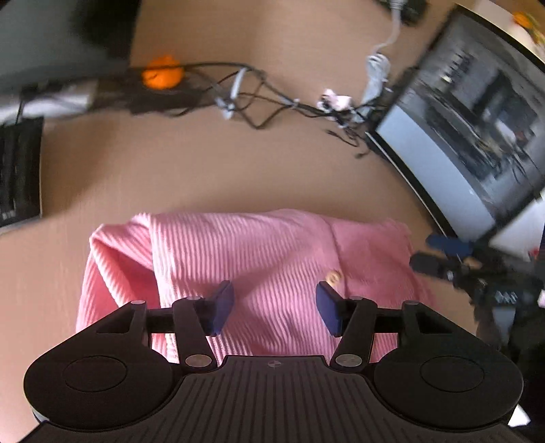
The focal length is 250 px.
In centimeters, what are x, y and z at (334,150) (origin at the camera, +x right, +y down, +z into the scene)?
(11.0, -14.0, 44.4)

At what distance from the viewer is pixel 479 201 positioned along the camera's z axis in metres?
0.348

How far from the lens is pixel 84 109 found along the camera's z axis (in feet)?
0.816

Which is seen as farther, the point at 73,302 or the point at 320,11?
the point at 320,11

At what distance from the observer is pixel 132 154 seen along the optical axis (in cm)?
25.0

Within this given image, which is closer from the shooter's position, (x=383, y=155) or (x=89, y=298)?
(x=89, y=298)

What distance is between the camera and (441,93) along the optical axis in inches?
16.68

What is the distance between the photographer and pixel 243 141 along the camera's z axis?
34.7cm

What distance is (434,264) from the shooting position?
0.162 meters

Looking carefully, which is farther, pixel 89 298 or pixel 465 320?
pixel 465 320

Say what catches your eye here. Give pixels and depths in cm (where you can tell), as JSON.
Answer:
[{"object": "pink ribbed knit garment", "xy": [259, 252]}, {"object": "keyboard", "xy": [17, 170]}, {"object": "monitor", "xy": [477, 136], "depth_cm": 35.6}, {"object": "small button", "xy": [333, 277]}]

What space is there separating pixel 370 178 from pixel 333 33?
11.34 inches

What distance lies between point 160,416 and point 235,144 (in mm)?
333

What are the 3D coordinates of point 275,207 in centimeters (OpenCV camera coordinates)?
(0.1, -2.2, 29.0)

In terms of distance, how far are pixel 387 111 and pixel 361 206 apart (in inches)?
10.80

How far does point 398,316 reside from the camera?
0.088 m

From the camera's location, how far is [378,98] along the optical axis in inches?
19.68

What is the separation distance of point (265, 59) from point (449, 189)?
1.359 feet
